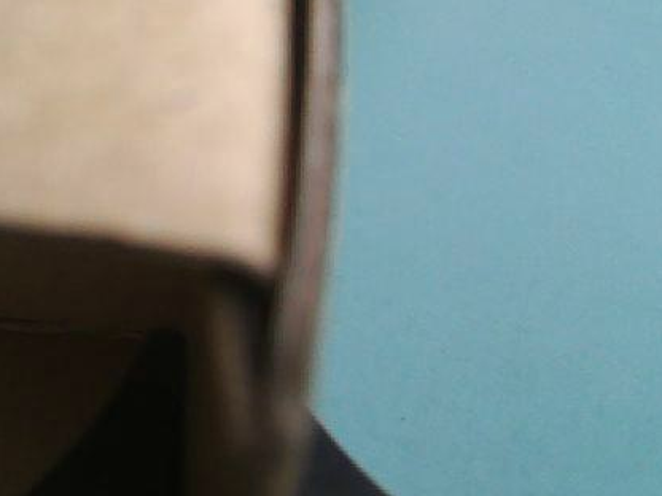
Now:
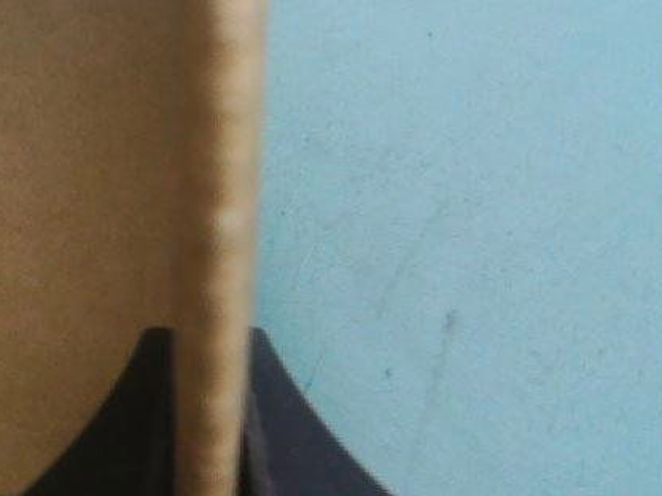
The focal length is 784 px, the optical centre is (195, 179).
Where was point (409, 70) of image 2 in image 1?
[631, 394]
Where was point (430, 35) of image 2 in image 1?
[658, 342]
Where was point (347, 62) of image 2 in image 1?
[524, 358]
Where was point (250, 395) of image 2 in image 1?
on the gripper
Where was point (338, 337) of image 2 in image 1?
out of view
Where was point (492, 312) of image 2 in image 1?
out of view
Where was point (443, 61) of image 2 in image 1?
out of view
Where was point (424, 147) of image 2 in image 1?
out of view
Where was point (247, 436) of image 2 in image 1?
on the gripper
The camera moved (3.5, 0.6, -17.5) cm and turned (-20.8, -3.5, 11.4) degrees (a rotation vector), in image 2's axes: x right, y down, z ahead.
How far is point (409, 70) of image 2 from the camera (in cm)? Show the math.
Same point in image 1: (631, 394)
Lens distortion: small
Without the rotation = (631, 394) rotated by (20.8, 3.5, -11.4) degrees = (696, 11)
Shift in x = 696 - 409 = 287 px
Pixels from centre = 696 - 195 = 501 px
Depth = (focal length * move right - pixels from centre * move ahead) / shift = (784 * 3.5 - 501 * (-17.5)) / 287 = (2744 - (-8767.5)) / 287 = 11511.5 / 287 = 40.1 cm
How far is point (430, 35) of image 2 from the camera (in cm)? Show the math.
Same point in image 1: (658, 342)
Lens distortion: small
Without the rotation = (658, 342) rotated by (20.8, 3.5, -11.4) degrees = (727, -49)
Shift in x = 727 - 430 = 297 px
Pixels from centre = 727 - 195 = 532 px
Depth = (focal length * move right - pixels from centre * move ahead) / shift = (784 * 3.5 - 532 * (-17.5)) / 297 = (2744 - (-9310)) / 297 = 12054 / 297 = 40.6 cm
